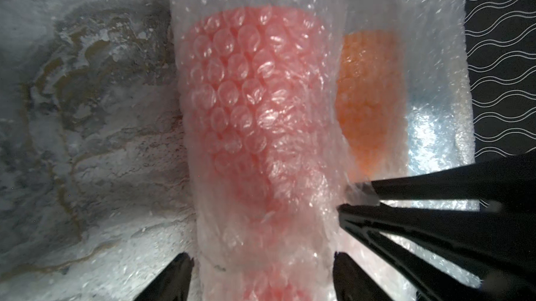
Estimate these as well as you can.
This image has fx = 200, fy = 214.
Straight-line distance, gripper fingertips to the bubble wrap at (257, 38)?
3.9in.

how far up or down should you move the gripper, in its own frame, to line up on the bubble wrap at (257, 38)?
3.6in up.

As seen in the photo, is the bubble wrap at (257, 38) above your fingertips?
Yes.

